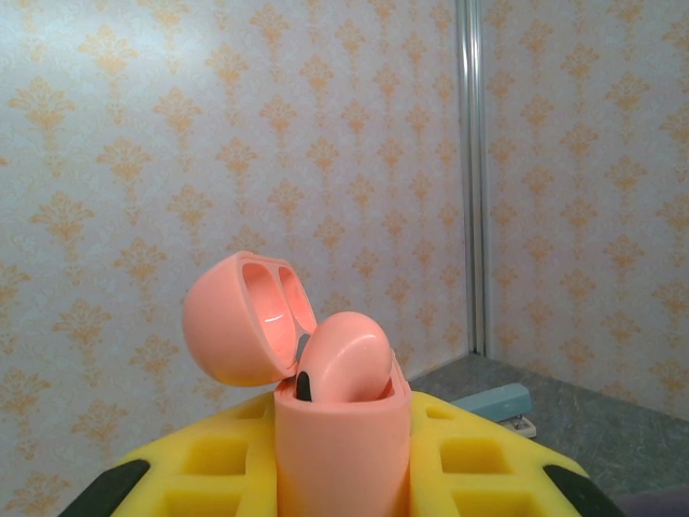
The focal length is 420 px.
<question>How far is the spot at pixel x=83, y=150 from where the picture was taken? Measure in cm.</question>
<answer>48.3</answer>
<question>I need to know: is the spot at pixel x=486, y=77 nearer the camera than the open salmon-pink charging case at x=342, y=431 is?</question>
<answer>no</answer>
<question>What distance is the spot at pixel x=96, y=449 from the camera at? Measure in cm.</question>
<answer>51.1</answer>
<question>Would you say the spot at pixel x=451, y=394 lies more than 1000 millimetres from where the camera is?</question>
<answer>no</answer>
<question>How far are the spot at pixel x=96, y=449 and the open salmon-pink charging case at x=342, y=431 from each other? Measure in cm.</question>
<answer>58.1</answer>
